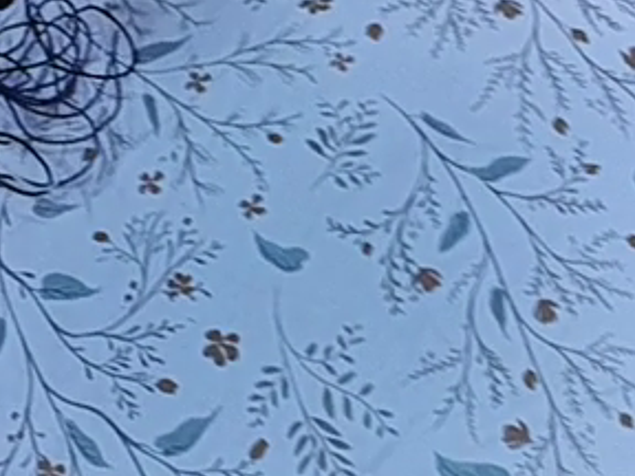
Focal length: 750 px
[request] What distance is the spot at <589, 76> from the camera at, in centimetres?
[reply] 36.2 cm.
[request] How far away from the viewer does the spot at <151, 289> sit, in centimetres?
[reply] 33.8 cm.
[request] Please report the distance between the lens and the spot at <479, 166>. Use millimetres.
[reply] 346 mm.
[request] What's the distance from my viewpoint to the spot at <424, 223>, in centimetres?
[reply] 33.6 cm.
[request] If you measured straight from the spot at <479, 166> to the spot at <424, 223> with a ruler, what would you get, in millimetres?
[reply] 40 mm.
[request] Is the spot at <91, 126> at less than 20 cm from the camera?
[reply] No.
